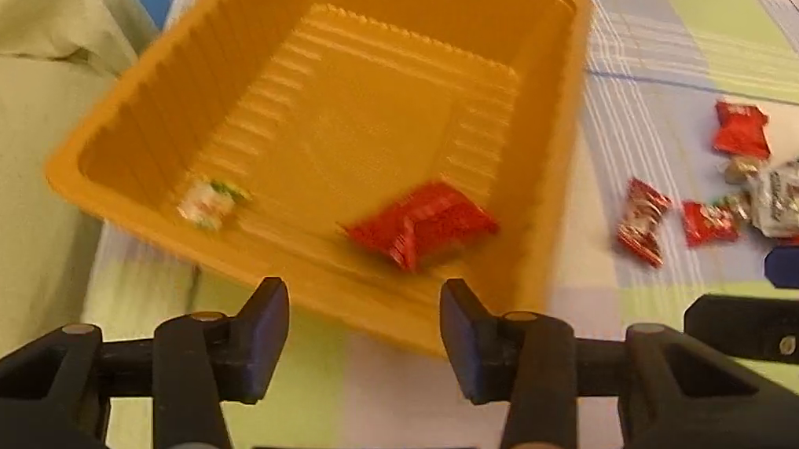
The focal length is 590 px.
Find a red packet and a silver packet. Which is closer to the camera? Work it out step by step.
Red packet: at (421, 229), depth: about 26.9 cm
Silver packet: at (798, 198), depth: about 31.1 cm
Compare the depths: 26.9 < 31.1
Closer: red packet
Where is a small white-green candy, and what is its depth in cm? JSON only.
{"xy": [209, 202], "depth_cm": 28.9}
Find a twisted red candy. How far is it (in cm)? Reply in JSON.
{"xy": [645, 221], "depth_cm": 30.7}
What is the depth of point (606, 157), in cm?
36.0
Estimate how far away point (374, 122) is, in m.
0.36
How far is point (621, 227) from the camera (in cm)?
30.9
